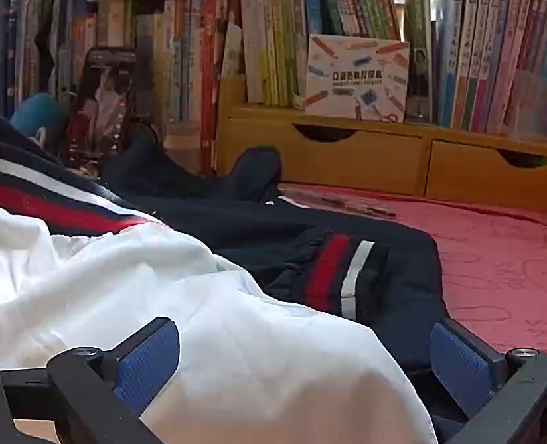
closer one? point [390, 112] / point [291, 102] Point [390, 112] is closest.
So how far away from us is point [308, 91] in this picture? It's about 22.0 inches away.
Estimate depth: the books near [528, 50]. 20.7 inches or so.
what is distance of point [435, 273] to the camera Close to 13.1 inches.
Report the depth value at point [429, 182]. 22.2 inches, roughly.
